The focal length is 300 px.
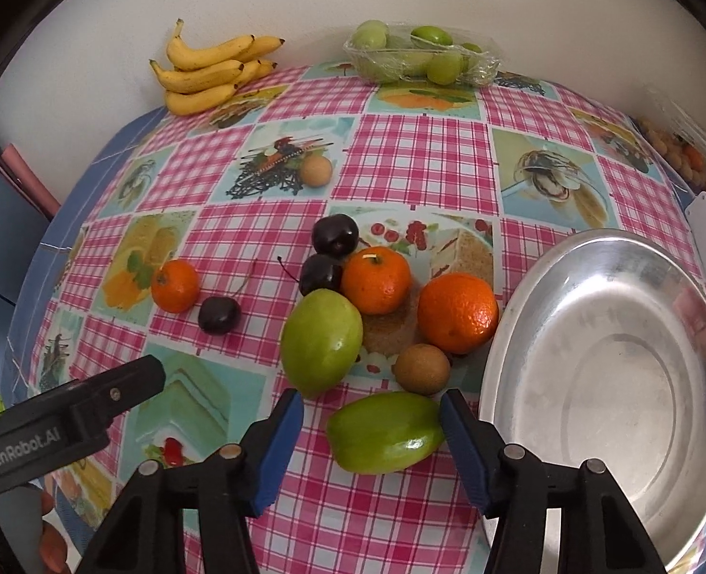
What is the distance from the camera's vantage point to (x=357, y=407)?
0.118 metres

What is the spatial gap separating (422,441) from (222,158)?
315 mm

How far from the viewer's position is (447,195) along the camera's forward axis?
201mm

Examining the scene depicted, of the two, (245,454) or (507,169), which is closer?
(245,454)

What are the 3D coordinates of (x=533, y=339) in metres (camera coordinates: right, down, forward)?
(0.099, 0.027, 0.137)

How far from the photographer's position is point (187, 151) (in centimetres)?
30.5

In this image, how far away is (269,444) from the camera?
0.076m

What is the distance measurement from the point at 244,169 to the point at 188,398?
0.208m

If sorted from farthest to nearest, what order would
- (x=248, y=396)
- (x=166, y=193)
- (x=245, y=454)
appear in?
(x=166, y=193)
(x=248, y=396)
(x=245, y=454)

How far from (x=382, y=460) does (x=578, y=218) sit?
0.220 metres

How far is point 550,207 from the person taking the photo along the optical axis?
0.185 metres

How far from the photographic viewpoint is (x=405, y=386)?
0.436 ft

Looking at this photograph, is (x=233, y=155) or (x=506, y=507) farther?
(x=233, y=155)

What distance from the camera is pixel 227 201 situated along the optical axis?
0.782 feet

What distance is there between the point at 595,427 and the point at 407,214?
0.185 meters

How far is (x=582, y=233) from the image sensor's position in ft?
0.438

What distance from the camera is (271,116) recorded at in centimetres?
29.6

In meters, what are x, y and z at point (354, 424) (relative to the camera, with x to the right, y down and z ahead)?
(0.000, 0.056, 0.111)

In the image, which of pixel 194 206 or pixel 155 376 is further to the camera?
pixel 194 206

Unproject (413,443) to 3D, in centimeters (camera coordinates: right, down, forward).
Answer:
(2.4, 6.3, 10.6)

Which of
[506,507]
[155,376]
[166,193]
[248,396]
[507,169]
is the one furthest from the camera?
[166,193]

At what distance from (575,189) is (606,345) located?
0.453 ft

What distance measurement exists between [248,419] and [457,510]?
0.414 ft
